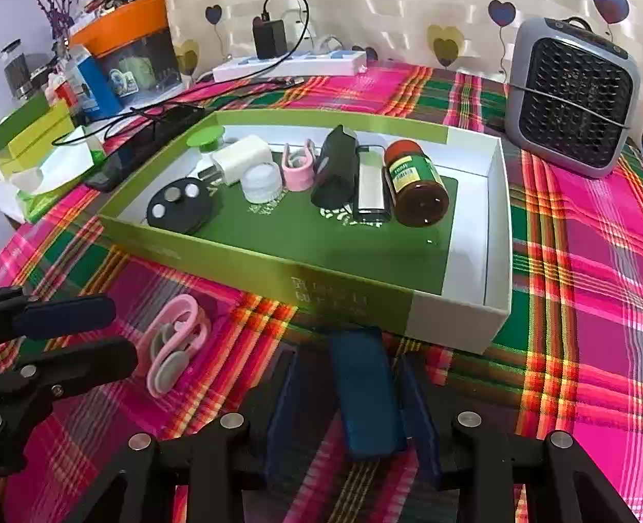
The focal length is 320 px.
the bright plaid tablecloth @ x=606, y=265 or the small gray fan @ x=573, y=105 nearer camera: The bright plaid tablecloth
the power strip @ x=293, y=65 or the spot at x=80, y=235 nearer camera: The spot at x=80, y=235
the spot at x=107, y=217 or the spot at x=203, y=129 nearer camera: The spot at x=107, y=217
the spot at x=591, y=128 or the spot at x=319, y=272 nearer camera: The spot at x=319, y=272
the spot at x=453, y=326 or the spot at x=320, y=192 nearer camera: The spot at x=453, y=326
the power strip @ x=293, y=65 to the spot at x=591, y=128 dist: 0.398 m
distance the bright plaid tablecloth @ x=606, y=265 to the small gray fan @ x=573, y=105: 0.133 m
